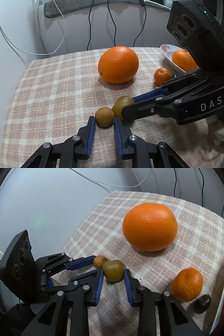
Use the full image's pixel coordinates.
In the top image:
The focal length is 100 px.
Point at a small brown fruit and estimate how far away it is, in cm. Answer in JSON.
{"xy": [104, 116], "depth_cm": 11.6}
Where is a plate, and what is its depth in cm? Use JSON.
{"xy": [167, 53], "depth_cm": 23.6}
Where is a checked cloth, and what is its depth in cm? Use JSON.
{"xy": [50, 89], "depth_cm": 16.9}
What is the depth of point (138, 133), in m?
0.12
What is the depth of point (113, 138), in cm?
11.5
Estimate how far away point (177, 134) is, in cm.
10.9
